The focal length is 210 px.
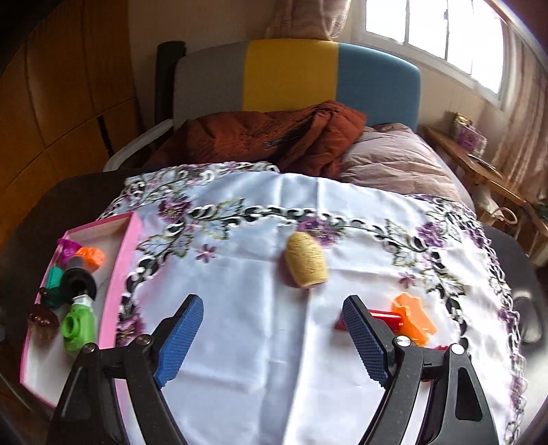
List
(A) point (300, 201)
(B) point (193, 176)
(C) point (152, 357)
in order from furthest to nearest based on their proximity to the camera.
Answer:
1. (B) point (193, 176)
2. (A) point (300, 201)
3. (C) point (152, 357)

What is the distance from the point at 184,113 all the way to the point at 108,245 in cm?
82.4

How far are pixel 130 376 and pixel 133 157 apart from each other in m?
0.907

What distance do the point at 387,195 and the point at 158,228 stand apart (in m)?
0.400

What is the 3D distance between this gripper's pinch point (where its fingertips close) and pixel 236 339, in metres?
0.091

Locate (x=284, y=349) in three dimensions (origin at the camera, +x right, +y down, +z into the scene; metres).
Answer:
(0.011, 0.105, 0.181)

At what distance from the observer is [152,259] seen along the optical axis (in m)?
0.254

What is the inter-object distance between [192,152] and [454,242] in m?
0.699

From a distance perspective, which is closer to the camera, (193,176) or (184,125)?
(193,176)

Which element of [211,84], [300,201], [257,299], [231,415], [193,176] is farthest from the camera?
[211,84]

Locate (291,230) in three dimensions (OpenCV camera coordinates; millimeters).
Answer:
(26, -12, 284)

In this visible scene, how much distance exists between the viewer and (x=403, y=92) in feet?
1.862

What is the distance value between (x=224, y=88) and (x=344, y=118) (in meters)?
0.534

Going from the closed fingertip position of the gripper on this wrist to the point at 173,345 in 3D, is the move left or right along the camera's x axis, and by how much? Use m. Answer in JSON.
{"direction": "left", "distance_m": 0.043}

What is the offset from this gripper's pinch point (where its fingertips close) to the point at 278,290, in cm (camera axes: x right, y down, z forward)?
(0.5, 1.9, 9.7)

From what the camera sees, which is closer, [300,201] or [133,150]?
[300,201]

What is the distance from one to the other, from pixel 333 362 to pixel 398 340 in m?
0.130

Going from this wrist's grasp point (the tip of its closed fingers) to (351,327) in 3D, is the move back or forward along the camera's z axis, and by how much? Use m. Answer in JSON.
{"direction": "back", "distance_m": 0.032}

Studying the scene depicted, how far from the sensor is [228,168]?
1.308 feet

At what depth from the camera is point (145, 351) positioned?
0.204ft

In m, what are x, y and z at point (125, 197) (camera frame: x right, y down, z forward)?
(-0.302, -0.087, 0.351)

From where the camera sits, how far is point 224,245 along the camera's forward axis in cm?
26.4

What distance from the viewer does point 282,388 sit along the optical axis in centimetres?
15.5

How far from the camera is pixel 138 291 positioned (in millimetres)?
221

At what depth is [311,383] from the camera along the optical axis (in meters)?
0.158

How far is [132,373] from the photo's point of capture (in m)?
0.049

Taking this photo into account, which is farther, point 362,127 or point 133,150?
point 133,150
